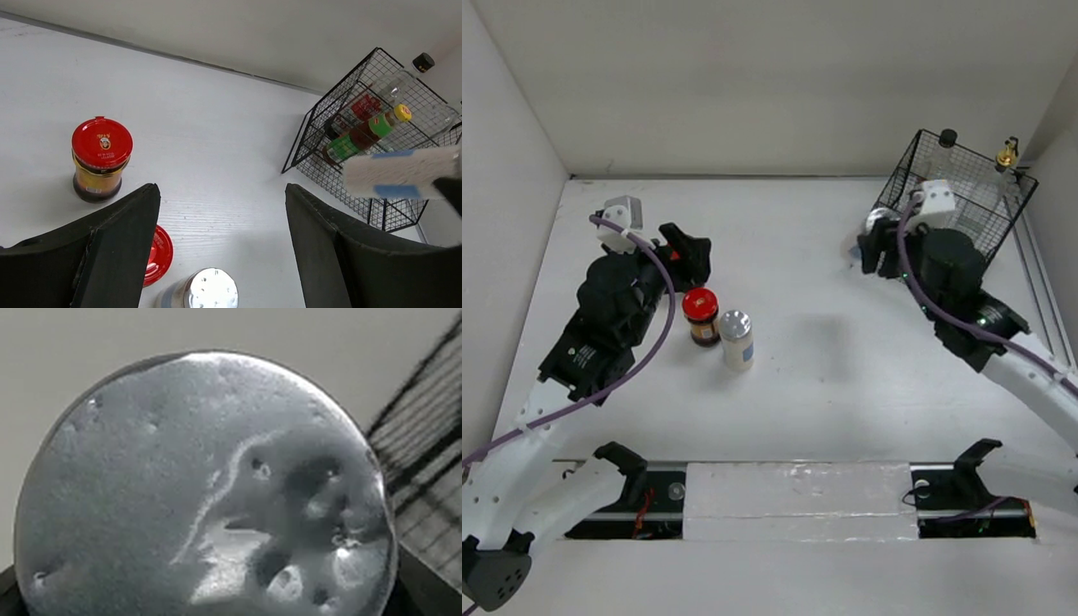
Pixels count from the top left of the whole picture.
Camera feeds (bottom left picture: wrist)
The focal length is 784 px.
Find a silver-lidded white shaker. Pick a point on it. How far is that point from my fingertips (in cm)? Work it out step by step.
Where the fingertips would meet: at (221, 561), depth ≈ 14.9 cm
Silver-lidded white shaker: at (206, 544), depth ≈ 11.4 cm
Forward = object depth − fingertip depth = 11.4 − 14.9 = -3.5 cm
Right of the fingertips ≈ -0.1 cm
Down from the fingertips ≈ -0.7 cm
Distance = √(forward² + right² + down²) = √((-3.5)² + (-0.1)² + (-0.7)²) = 3.6 cm
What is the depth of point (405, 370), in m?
0.52
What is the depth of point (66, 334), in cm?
56.7
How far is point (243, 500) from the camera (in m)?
0.12
